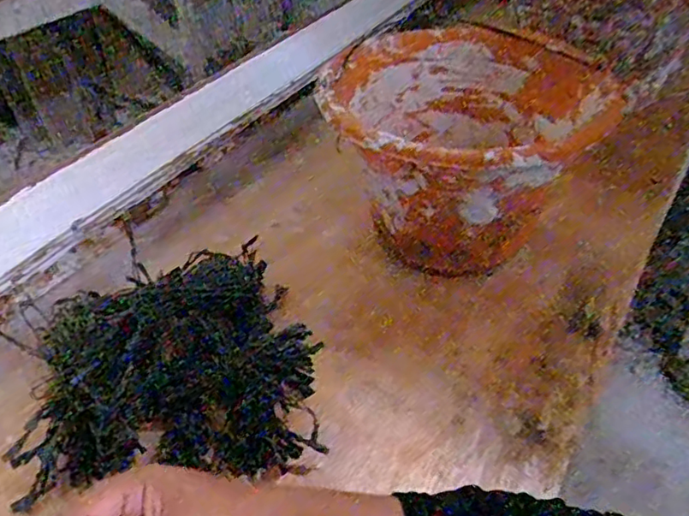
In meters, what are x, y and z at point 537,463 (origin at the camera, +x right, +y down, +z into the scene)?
(0.136, 0.145, 0.421)

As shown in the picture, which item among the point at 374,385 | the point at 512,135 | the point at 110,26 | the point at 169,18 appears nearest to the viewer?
the point at 374,385

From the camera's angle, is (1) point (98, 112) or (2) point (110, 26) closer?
(2) point (110, 26)

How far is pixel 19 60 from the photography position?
211.8 centimetres

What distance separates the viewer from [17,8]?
1.334m

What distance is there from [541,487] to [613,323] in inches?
6.21

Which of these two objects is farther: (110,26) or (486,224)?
(110,26)

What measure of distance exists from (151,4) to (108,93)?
59.3 centimetres

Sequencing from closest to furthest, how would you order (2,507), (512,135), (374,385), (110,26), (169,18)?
(2,507)
(374,385)
(512,135)
(169,18)
(110,26)

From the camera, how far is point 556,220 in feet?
1.577

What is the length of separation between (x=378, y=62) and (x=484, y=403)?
0.341 m

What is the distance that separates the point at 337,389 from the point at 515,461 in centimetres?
14.1

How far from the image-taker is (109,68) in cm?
210.3

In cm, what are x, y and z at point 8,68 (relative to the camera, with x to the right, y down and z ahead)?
(-120.5, -68.0, 213.0)

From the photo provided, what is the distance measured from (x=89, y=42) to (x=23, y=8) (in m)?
0.752

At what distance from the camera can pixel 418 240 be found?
548 millimetres

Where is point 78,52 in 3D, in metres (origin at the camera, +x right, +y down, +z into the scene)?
(-0.939, -0.724, 2.104)

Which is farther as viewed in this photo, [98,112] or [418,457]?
[98,112]

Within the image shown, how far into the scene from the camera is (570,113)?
55.1 centimetres

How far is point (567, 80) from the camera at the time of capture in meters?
0.573

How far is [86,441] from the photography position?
0.417 meters

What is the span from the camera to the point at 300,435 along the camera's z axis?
0.418m

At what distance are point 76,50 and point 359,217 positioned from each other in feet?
6.219
